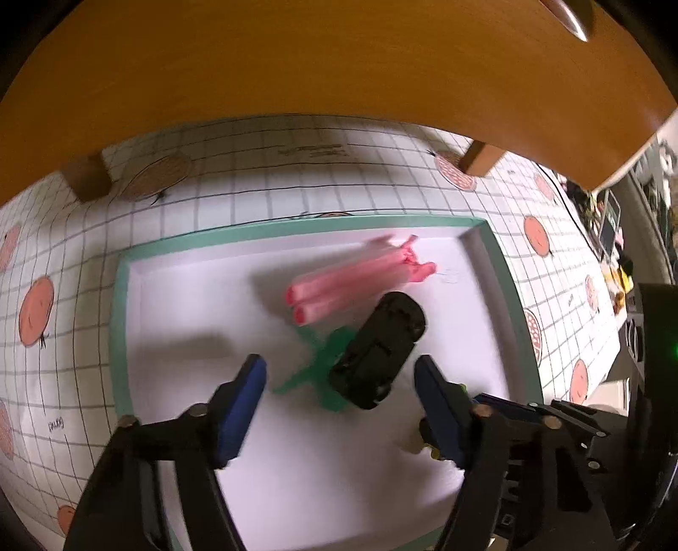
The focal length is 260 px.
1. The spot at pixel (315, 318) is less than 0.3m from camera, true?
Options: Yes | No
Yes
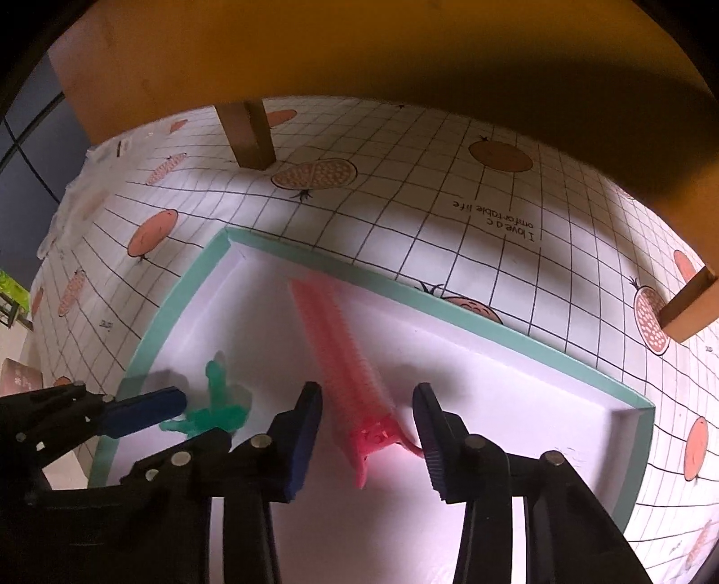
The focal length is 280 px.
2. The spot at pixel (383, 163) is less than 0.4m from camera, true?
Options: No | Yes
Yes
